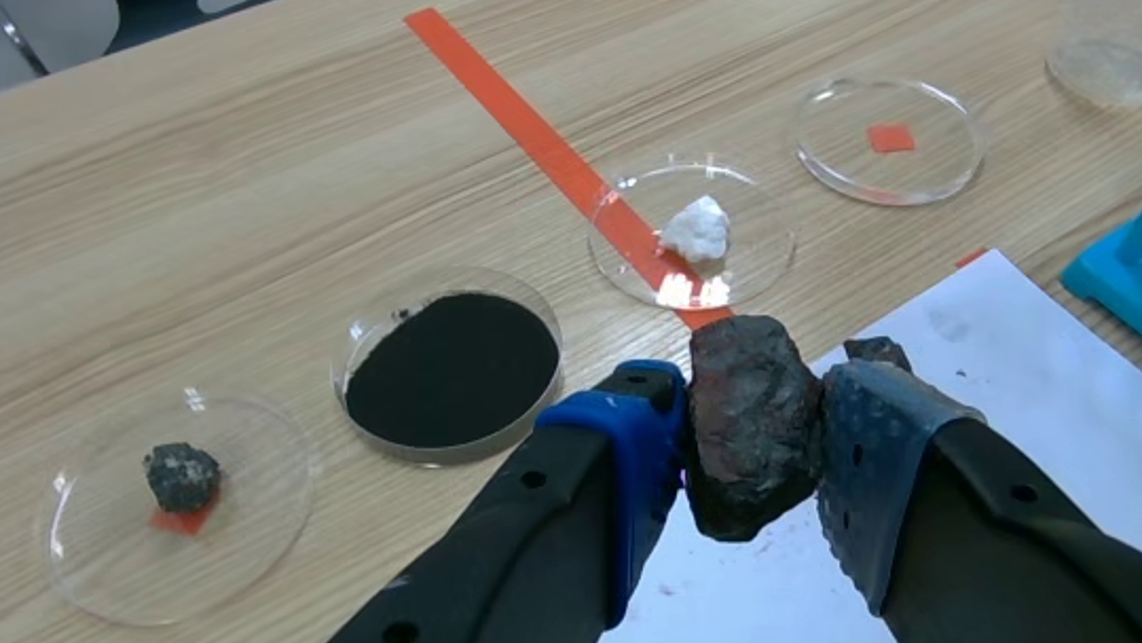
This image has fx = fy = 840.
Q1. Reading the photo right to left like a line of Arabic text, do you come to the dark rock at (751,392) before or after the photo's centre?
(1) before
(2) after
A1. (1)

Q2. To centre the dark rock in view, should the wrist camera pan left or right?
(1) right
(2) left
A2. (1)

